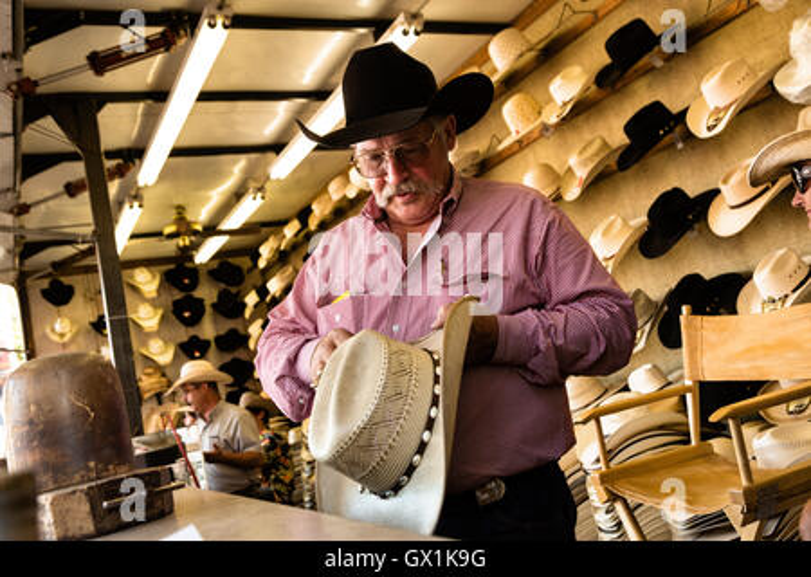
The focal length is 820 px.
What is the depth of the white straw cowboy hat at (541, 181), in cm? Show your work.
Edge pixels: (524, 173), (559, 192)
True size ≈ 27.5 cm
Size in the image = √((559 − 524)² + (192 − 173)²) = 40 px
Distance = focal length × true size / size in the image = 820 × 27.5 / 40 = 563.8 cm
